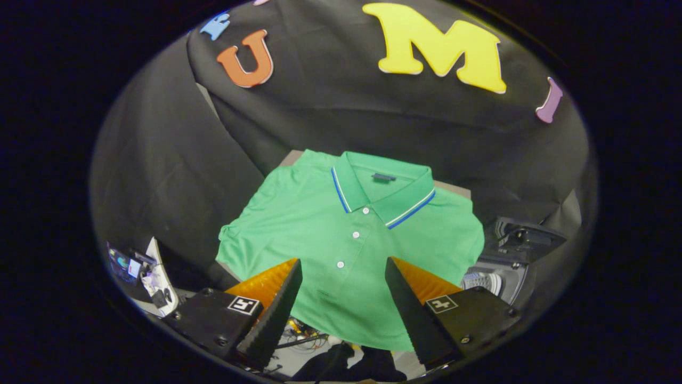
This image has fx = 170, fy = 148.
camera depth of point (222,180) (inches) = 28.5
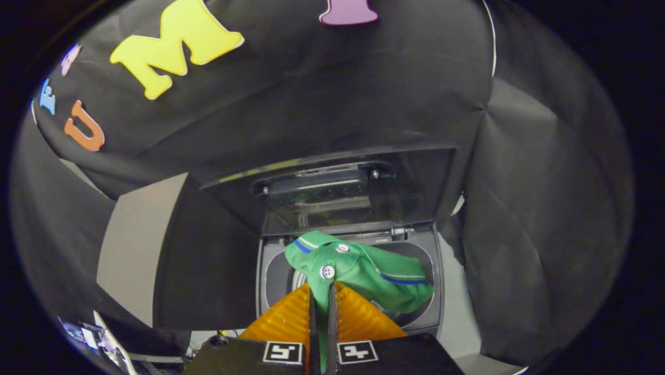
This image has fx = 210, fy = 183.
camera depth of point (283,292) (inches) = 15.8
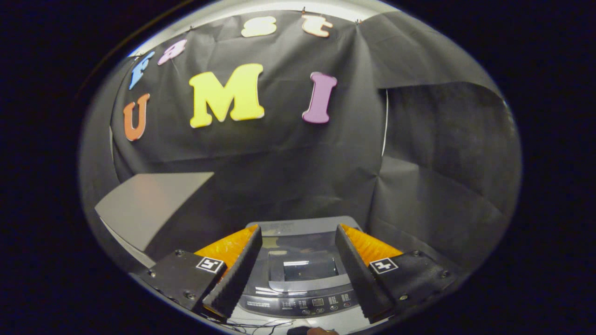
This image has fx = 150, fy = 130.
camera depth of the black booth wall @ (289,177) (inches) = 30.7
